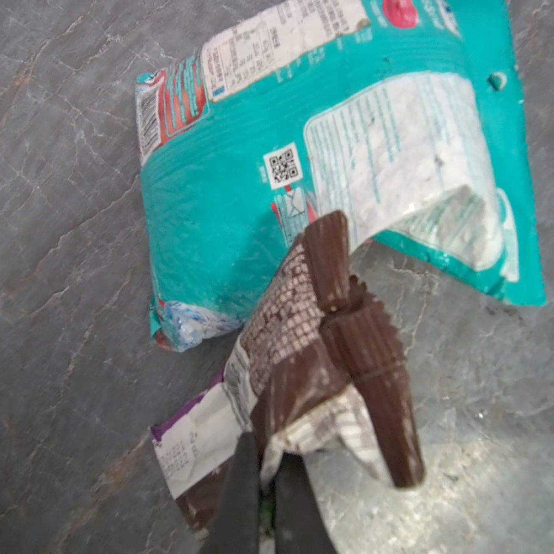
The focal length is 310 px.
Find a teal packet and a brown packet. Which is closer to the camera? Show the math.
Teal packet: pixel (351, 106), depth: about 9.9 cm
Brown packet: pixel (314, 383), depth: about 7.0 cm
Comparison: 7.0 < 9.9
Answer: brown packet
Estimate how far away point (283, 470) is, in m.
0.07
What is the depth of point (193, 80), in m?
0.12
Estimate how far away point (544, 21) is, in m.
0.15
